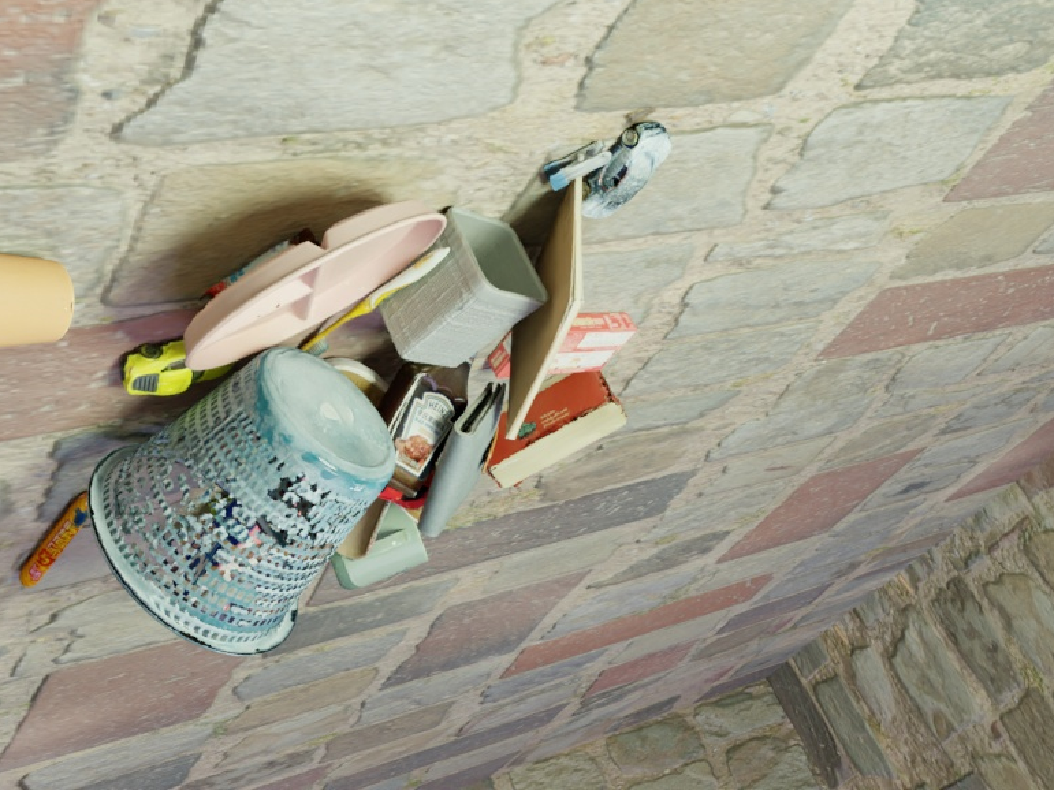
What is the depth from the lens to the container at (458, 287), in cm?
107.9
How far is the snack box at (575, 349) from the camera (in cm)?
131.2
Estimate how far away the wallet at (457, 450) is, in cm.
117.9
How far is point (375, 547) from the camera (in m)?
1.41
